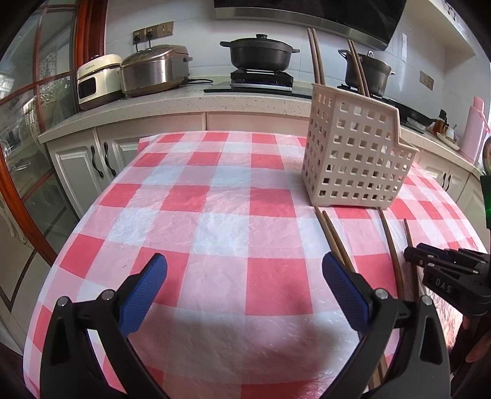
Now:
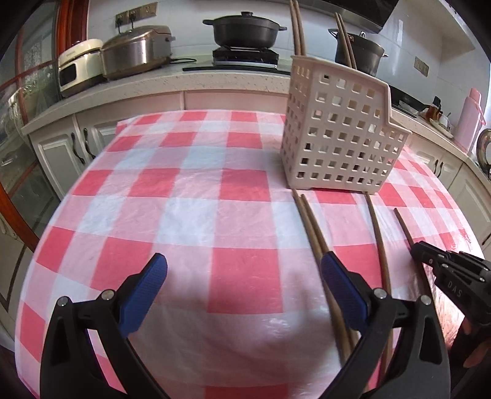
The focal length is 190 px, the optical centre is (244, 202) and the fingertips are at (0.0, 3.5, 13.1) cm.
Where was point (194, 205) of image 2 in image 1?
[226, 220]
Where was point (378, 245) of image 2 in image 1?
[391, 255]
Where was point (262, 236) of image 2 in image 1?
[291, 247]
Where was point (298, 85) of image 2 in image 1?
[320, 112]
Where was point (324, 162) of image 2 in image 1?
[343, 181]
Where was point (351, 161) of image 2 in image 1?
[366, 179]
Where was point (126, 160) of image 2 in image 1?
[154, 175]
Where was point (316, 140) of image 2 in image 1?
[336, 161]
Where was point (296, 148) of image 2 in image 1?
[318, 169]
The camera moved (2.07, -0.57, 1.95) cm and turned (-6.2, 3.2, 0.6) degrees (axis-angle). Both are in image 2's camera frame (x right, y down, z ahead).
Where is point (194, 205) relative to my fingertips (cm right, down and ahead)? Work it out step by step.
In image 1: (226, 220)
Lens distortion: too large to triangulate
Depth by eye ~ 19.2 cm
Right of the camera = (x - centre x) * depth / focal length = (194 - 244) * 19.2 / 190 = -5.1 cm
Down from the camera = (y - centre y) * depth / focal length = (205 - 202) * 19.2 / 190 = 0.3 cm
Offset = (right, down, depth) - fingertips = (-5.1, 0.3, 19.2) - (0.0, 3.5, 13.1) = (-5.1, -3.2, 6.1) cm
Between the fingers? no
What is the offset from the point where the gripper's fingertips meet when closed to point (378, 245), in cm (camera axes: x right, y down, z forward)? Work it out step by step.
In image 1: (391, 255)
Lens distortion: too large to triangulate
Depth by eye ~ 16.5 cm
Right of the camera ~ 14.5 cm
Down from the camera ~ 4.8 cm
Offset = (right, down, depth) - fingertips = (14.5, 4.8, 16.5) - (0.0, 3.5, 13.1) = (14.5, 1.3, 3.4) cm
Between the fingers? no
